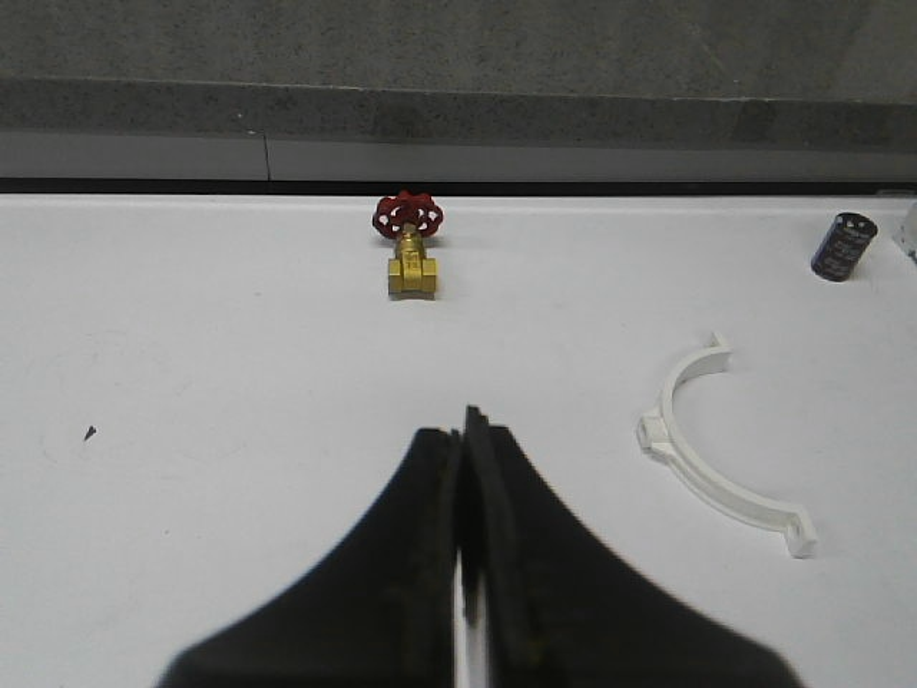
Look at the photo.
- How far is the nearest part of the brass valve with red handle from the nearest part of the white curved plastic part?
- Roughly 0.163 m.
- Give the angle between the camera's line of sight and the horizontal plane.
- Roughly 47 deg.
